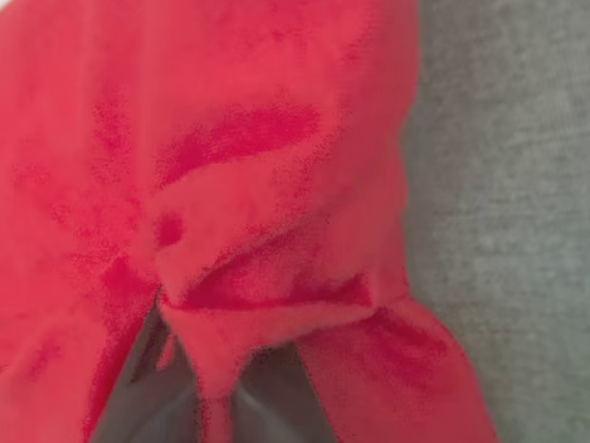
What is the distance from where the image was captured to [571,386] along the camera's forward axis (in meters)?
0.100

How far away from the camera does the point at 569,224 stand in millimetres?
95

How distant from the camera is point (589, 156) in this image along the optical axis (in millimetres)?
91

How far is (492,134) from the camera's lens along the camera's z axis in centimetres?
9.9

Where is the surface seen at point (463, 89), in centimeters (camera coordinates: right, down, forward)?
(2.5, -2.0, 10.0)

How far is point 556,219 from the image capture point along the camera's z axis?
96mm

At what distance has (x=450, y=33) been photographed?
10.0 centimetres

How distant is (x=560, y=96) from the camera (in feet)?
0.301

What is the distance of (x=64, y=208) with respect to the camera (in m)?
0.120

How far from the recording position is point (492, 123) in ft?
0.324
